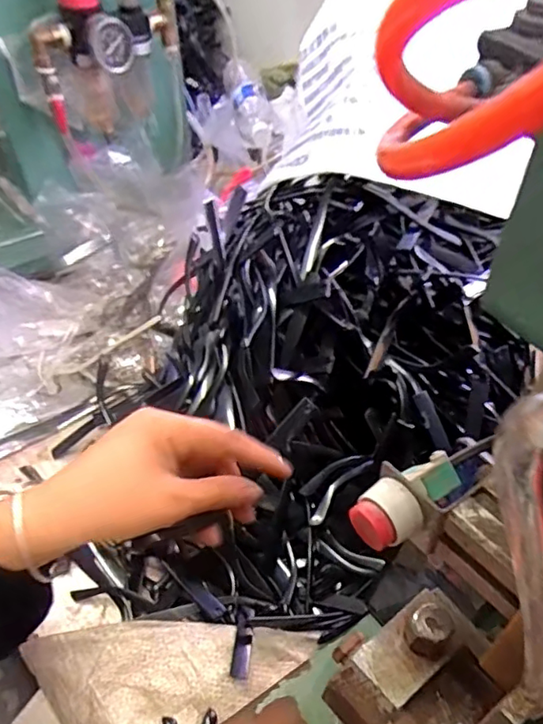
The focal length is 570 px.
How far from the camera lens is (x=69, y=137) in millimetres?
769

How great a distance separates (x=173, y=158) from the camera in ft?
2.879

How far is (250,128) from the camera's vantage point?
1.178 meters

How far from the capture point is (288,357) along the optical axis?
51.4cm

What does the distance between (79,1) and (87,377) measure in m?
0.363

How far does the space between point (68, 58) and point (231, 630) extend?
24.39 inches

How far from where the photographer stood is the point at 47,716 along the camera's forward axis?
472 millimetres

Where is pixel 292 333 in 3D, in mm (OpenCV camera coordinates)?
(22, -13, 514)

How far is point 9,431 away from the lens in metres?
0.599

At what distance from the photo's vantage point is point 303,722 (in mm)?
343

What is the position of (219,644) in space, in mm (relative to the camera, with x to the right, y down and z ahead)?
(-40, 223, 406)

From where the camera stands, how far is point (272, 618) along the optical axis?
407 millimetres

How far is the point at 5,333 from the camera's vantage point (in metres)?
0.698

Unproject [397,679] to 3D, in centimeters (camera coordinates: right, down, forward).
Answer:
(5.6, 14.2, 22.0)

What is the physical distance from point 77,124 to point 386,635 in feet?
2.333
